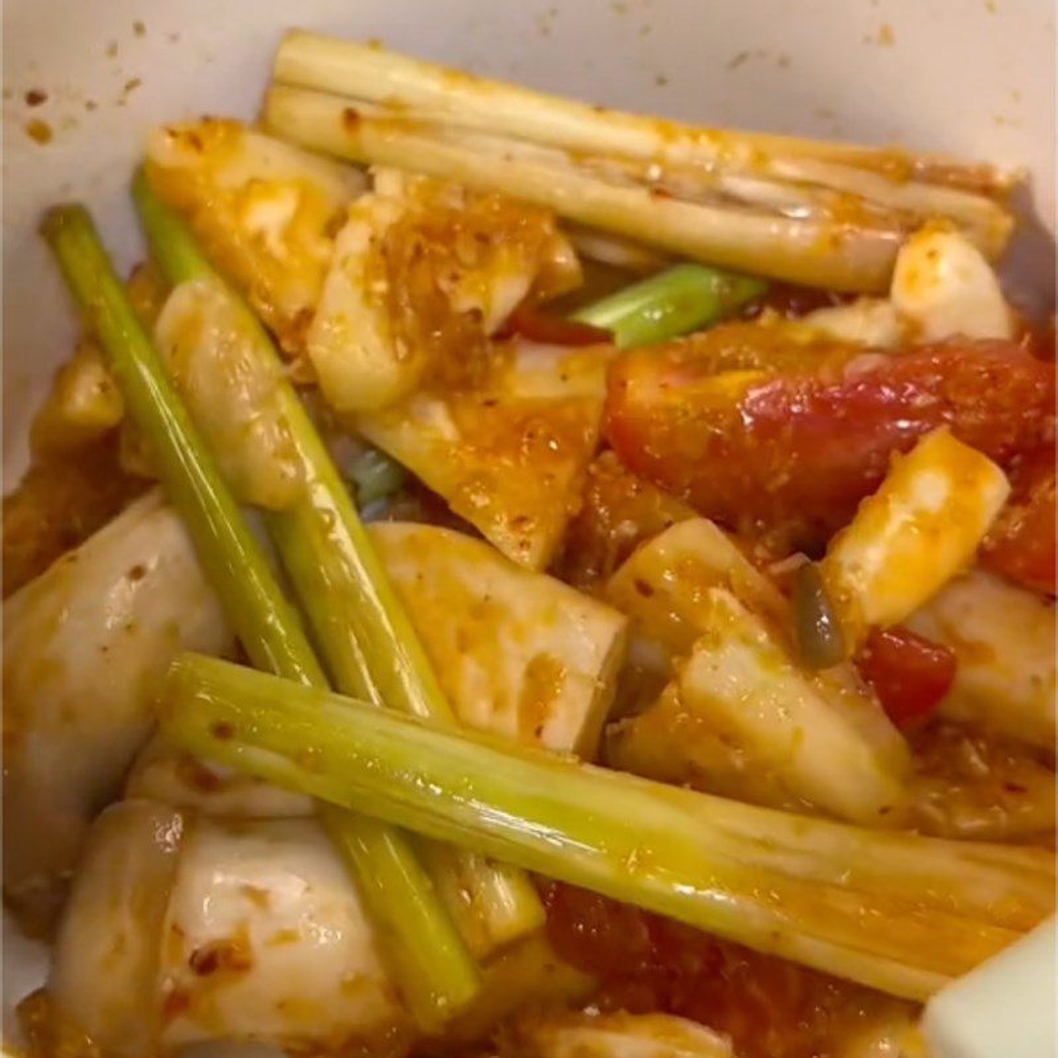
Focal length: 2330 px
Operator: If you measured straight from the stir-fried vegetable at [255, 606] to the tomato wedge at [906, 672] with a ruler, what would you get?
[A] 30mm
[B] 20mm
[C] 73mm
[D] 47mm
Robot: C
Operator: If you measured straight from the red tomato piece at [553, 328] to the spot at [319, 679] with a ruler, what would you get?
[A] 53mm
[B] 112mm
Robot: A
Operator: Camera distance of the tomato wedge at [906, 672]?
[A] 141mm
[B] 41mm
[C] 76mm
[D] 261mm
Robot: D
Operator: Is the red tomato piece at [553, 328] at less than 370mm from the camera?
[A] Yes
[B] No
Robot: A
Operator: How far is the spot at [688, 769] from the spot at [835, 216]?
[A] 39mm
[B] 131mm
[C] 241mm
[D] 71mm
Robot: D
Operator: Give me the depth of the stir-fried vegetable at [255, 606].
[A] 927mm
[B] 255mm
[C] 487mm
[D] 1767mm
Robot: B
Operator: Is the spot at [835, 216] less than 200mm from the camera?
[A] No
[B] Yes
Robot: A
